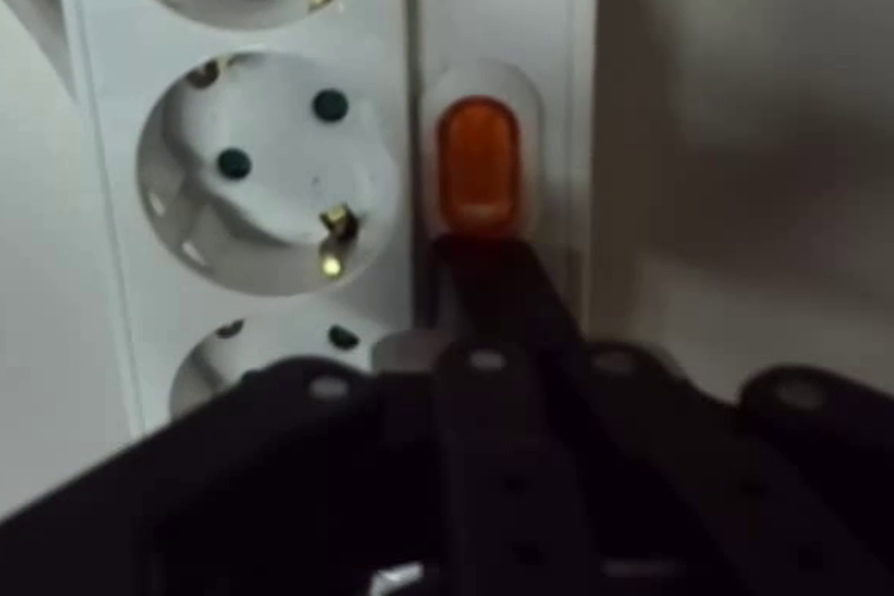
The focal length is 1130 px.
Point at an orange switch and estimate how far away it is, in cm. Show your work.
Position in the image: (480, 164)
Opposite edges: (475, 96), (481, 235)
Size in pixels = √((481 − 475)² + (235 − 96)²) = 139 px
True size ≈ 2.1 cm
Depth = focal length × true size / size in pixels = 1130 × 2.1 / 139 = 17.1 cm
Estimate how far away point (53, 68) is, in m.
0.208
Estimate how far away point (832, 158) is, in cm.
19.6
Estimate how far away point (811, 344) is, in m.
0.211
